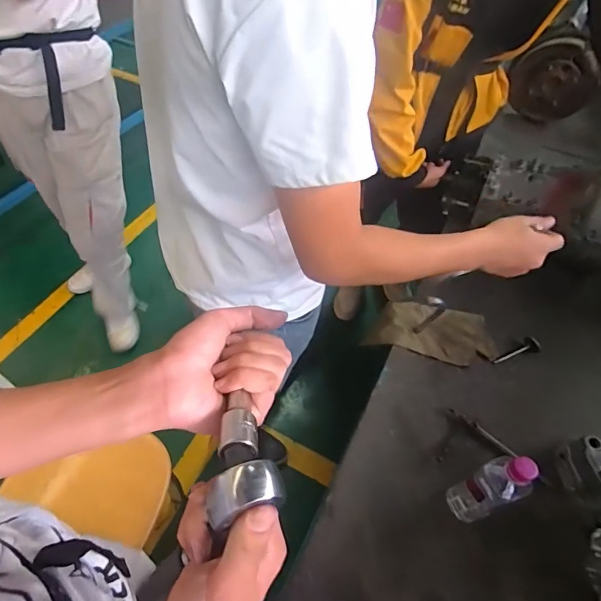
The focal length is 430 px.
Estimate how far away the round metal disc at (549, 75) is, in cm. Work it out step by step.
Opposite edges: (508, 77), (600, 77)
Physical size ~ 30.2 cm
Size in pixels = 600 - 508 = 92 px
Depth = focal length * physical size / size in pixels = 430 * 30.2 / 92 = 141.2 cm
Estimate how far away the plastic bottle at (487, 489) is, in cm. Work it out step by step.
Opposite edges: (449, 507), (537, 464)
Physical size ~ 14.8 cm
Size in pixels = sqrt((537 - 449)**2 + (507 - 464)**2) = 98 px
Depth = focal length * physical size / size in pixels = 430 * 14.8 / 98 = 64.9 cm
